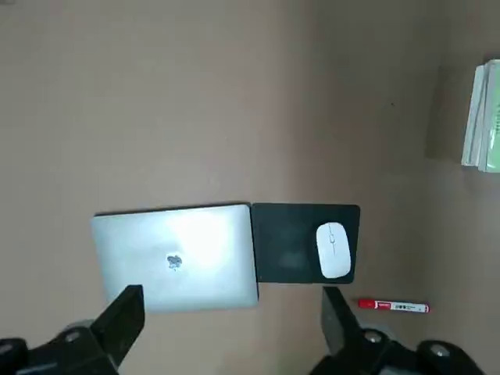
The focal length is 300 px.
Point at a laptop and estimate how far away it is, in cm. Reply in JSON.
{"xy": [190, 255], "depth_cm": 59.1}
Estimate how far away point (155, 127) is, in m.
0.55
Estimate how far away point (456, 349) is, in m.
0.09
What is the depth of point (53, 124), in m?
0.55
